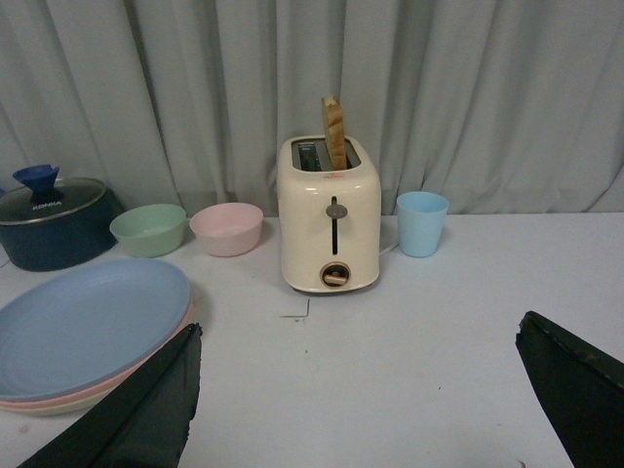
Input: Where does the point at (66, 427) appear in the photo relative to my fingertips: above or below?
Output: below
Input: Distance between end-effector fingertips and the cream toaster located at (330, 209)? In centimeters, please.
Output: 34.5 cm
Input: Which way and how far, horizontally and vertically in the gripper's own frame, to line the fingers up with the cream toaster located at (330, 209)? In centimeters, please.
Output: right 1.1 cm, down 12.2 cm
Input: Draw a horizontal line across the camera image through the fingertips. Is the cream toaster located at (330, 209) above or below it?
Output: above
